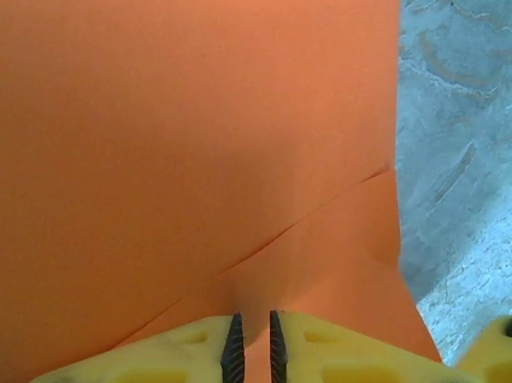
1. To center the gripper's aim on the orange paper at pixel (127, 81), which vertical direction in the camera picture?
Up
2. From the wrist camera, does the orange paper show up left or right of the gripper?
Left
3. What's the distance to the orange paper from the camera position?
Roughly 6.7 cm
